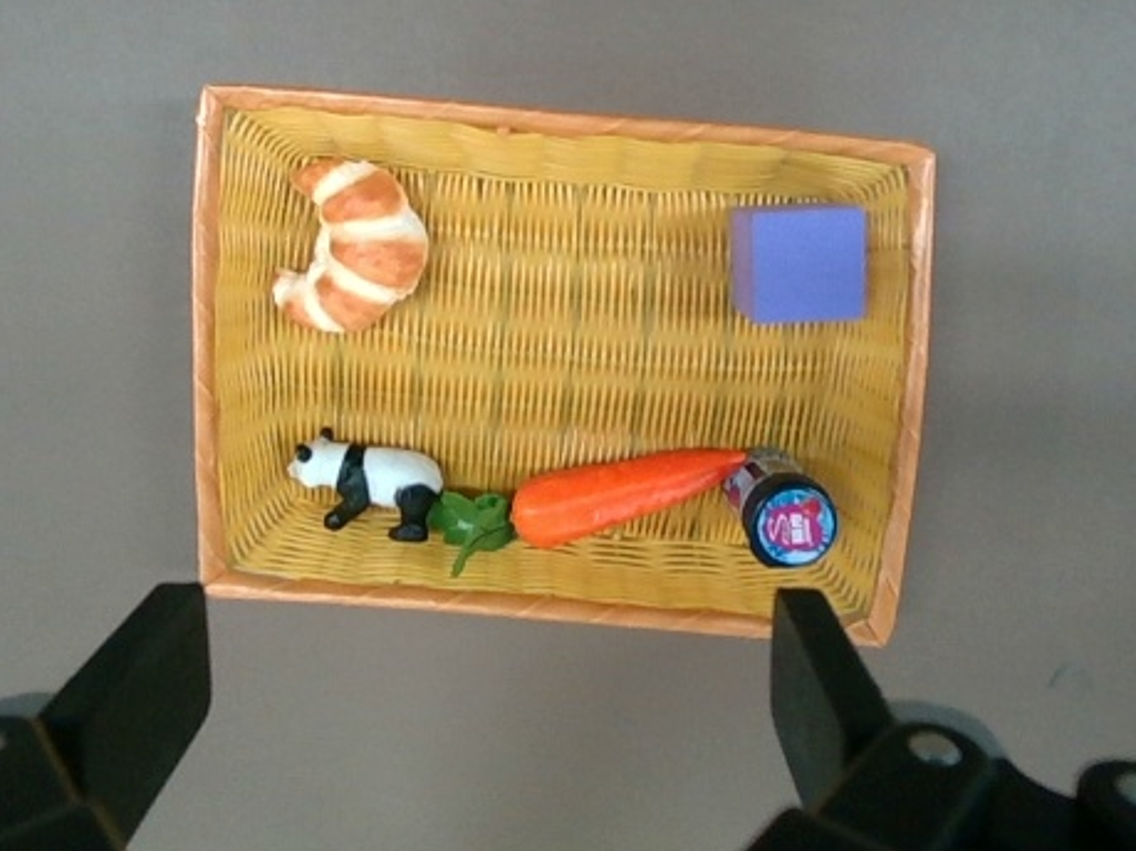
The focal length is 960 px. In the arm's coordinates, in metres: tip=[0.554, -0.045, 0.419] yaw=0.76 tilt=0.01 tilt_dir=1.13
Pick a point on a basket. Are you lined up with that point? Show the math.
Basket: at (572, 332)
Going straight down, the gripper lands at: (529, 327)
Gap right in the image: about 0.026 m
Gap up in the image: about -0.004 m
Image right, in the arm's axes = (cos(yaw), sin(yaw)) = (cos(0.76), sin(0.76)) = (0.725, 0.689)
Image up, in the arm's axes = (-sin(yaw), cos(yaw)) = (-0.689, 0.725)
Move = gap right * image right + gap up * image up = 0.026 * (0.725, 0.689) + (-0.004) * (-0.689, 0.725) = (0.022, 0.015) m
New position = tip + move = (0.554, -0.045) + (0.022, 0.015) = (0.576, -0.030) m
Distance to move = sqrt(0.022^2 + 0.015^2) = 0.027 m
Lined up (within 0.02 m)? 0.027 >= 0.02, so no
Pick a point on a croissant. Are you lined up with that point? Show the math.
Croissant: at (370, 260)
Going straight down, the gripper lands at: (529, 327)
Gap right in the image: about -0.085 m
Gap up in the image: about 0.045 m
Image right, in the arm's axes = (cos(yaw), sin(yaw)) = (cos(0.76), sin(0.76)) = (0.725, 0.689)
Image up, in the arm's axes = (-sin(yaw), cos(yaw)) = (-0.689, 0.725)
Move = gap right * image right + gap up * image up = -0.085 * (0.725, 0.689) + 0.045 * (-0.689, 0.725) = (-0.093, -0.026) m
New position = tip + move = (0.554, -0.045) + (-0.093, -0.026) = (0.461, -0.071) m
Distance to move = sqrt((-0.093)^2 + (-0.026)^2) = 0.097 m
Lined up (within 0.02 m)? 0.097 >= 0.02, so no
